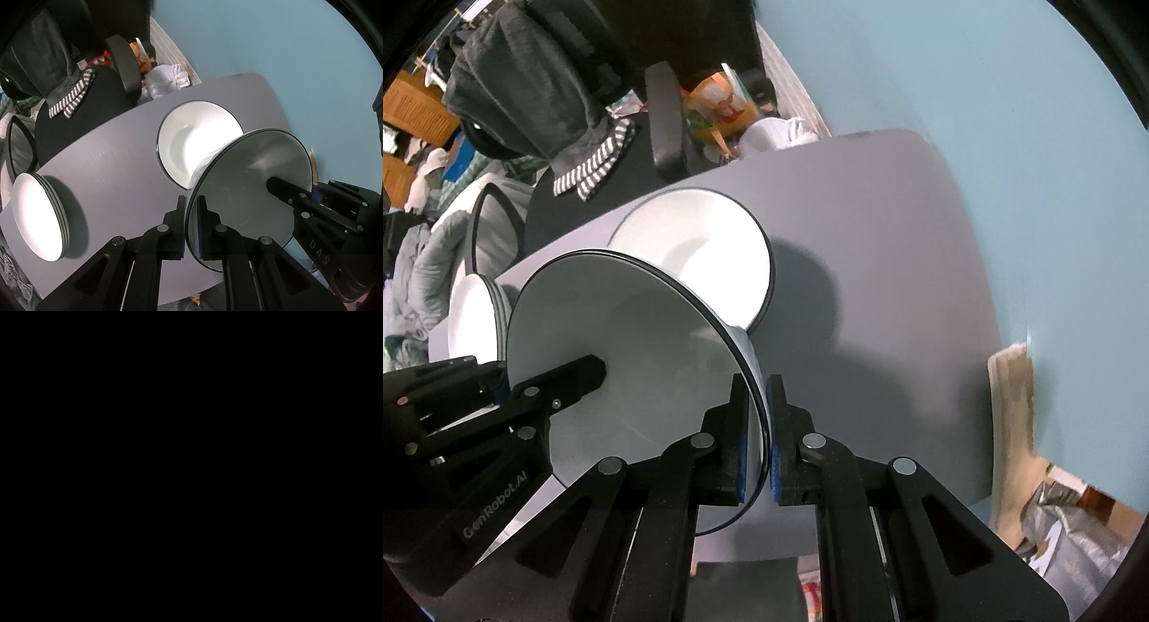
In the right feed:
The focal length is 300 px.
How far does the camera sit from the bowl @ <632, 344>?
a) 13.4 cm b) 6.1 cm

a)

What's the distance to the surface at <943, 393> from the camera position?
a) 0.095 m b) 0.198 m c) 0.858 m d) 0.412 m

b)

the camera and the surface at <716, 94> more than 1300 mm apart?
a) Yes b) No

b)

